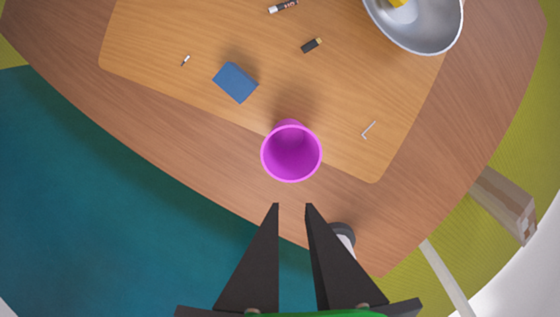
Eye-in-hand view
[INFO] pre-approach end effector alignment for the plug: 3.7 centimeters right and 14.0 centimeters up
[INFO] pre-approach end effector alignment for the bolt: 15.3 centimeters left and 12.6 centimeters up
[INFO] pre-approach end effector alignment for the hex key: 12.7 centimeters right and 0.5 centimeters up
